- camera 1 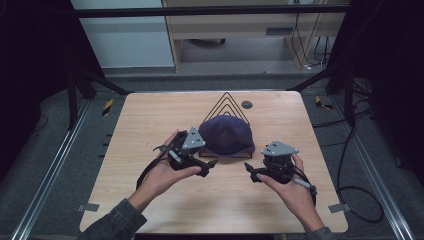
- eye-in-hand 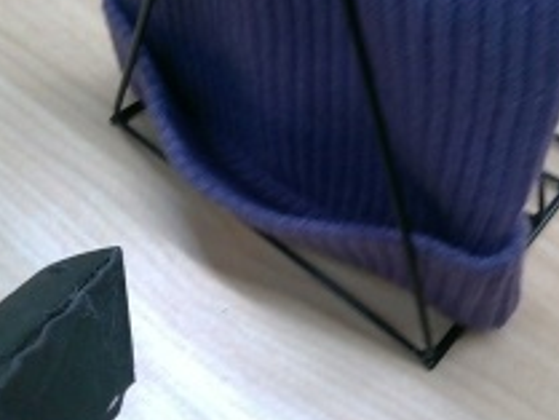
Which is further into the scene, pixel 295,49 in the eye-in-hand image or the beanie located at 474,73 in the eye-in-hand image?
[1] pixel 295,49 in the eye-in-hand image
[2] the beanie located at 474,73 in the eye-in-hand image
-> 1
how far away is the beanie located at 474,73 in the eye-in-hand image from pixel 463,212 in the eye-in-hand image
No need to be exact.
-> 2 inches
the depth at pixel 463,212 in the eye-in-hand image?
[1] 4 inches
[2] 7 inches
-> 2
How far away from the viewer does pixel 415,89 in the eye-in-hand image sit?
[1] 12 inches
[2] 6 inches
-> 2
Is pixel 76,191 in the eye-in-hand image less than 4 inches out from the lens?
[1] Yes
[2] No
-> 2
